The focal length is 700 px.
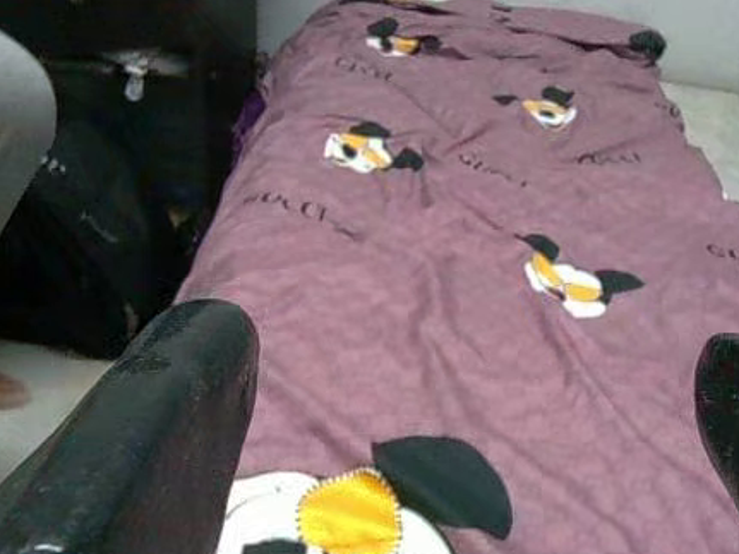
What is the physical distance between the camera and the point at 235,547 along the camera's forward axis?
42.0 cm

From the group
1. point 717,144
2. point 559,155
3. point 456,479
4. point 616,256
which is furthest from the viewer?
point 717,144

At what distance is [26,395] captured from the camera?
3.516ft

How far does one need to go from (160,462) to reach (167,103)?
1.137m

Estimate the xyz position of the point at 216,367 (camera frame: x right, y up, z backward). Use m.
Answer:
(-0.018, -0.011, -0.084)

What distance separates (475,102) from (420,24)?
0.872 ft

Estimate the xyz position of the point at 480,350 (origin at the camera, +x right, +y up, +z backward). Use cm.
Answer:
(9.5, -6.3, -58.8)

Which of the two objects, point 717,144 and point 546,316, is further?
point 717,144

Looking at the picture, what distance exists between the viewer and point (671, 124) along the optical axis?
1057mm

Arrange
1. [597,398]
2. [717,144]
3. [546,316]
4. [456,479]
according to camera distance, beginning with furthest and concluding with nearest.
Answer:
1. [717,144]
2. [546,316]
3. [597,398]
4. [456,479]

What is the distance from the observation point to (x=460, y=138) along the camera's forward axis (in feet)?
3.085

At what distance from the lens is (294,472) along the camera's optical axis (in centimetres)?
47.0

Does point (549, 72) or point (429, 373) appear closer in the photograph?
point (429, 373)

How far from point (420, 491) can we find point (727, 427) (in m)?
0.391

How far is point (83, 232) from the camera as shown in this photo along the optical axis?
1.035 m

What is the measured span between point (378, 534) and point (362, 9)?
1045mm

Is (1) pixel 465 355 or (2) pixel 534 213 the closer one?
(1) pixel 465 355

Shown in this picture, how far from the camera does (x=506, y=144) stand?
0.937m

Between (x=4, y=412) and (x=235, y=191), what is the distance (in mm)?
518

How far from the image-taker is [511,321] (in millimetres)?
625

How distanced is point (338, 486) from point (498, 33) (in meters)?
0.991

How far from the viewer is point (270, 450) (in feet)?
1.594

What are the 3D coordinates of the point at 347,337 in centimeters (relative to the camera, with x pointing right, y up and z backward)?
(-1.8, -5.1, -59.2)
